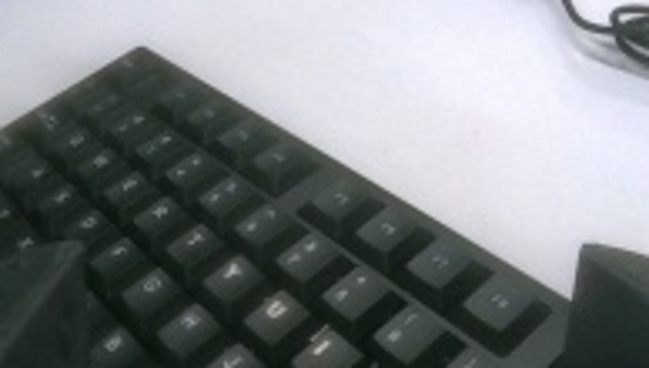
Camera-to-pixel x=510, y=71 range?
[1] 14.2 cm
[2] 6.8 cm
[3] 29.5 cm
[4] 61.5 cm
[3]
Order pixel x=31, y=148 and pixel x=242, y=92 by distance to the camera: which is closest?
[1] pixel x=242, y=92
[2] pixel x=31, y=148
[2]
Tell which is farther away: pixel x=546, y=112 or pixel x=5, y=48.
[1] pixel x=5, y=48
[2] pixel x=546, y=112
[1]
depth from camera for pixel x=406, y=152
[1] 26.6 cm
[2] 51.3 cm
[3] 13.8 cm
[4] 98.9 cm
[1]
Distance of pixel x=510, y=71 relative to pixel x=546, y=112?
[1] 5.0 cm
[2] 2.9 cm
[2]
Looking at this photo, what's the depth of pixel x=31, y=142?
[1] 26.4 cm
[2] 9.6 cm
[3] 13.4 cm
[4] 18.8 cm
[1]
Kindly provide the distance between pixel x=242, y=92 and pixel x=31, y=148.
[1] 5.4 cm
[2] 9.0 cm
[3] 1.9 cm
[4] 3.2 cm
[2]
